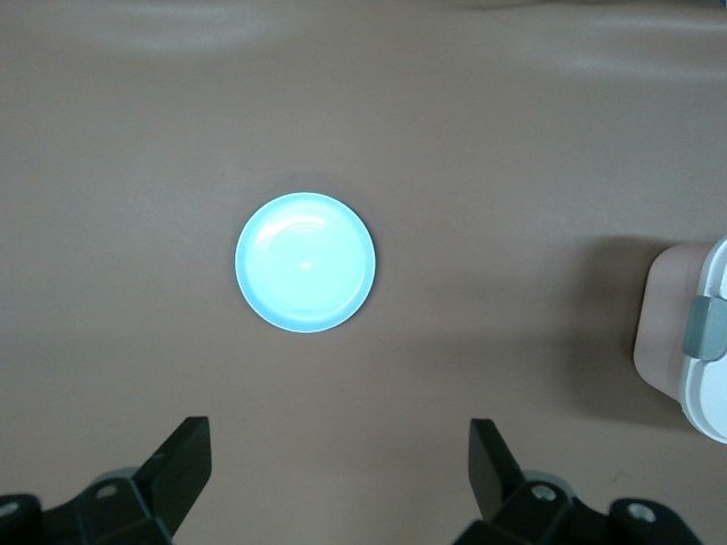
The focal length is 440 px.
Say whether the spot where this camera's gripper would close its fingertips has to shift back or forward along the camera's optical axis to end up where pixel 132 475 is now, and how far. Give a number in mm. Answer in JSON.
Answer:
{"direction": "back", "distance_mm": 49}

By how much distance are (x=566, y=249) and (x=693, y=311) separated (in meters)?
0.174

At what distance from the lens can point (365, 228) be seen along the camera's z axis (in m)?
0.581

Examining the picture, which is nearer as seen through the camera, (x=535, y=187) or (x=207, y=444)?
(x=207, y=444)

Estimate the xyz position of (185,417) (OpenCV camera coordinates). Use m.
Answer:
(-0.255, 0.197, 0.616)

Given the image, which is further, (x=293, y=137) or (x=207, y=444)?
(x=293, y=137)

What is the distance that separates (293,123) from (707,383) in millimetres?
566

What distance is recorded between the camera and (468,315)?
0.604 meters

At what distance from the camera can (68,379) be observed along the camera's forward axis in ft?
2.010

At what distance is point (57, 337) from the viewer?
609 millimetres

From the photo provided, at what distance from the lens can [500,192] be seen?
0.592 metres

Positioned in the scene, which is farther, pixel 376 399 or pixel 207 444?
pixel 376 399

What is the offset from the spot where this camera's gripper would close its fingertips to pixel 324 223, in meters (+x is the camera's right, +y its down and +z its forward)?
(-0.047, -0.135, 0.424)

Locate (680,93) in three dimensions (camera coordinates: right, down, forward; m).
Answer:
(0.418, -0.245, 0.581)

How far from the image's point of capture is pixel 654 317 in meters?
0.552

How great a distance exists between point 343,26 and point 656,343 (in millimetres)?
569

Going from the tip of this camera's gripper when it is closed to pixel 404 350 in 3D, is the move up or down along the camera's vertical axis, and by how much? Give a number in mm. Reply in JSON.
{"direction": "down", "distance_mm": 38}

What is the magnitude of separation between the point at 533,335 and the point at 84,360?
625mm

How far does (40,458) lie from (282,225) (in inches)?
18.92

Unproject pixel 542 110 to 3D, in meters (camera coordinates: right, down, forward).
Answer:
(0.234, -0.223, 0.584)

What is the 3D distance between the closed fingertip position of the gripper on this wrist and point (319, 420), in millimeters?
475

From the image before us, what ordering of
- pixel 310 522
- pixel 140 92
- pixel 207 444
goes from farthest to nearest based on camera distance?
pixel 310 522 > pixel 140 92 > pixel 207 444

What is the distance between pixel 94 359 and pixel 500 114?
0.650 meters

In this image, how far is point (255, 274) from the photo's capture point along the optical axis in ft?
1.945

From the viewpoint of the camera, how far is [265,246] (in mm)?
591

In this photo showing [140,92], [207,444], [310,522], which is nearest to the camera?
[207,444]

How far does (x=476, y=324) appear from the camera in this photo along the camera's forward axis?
605mm
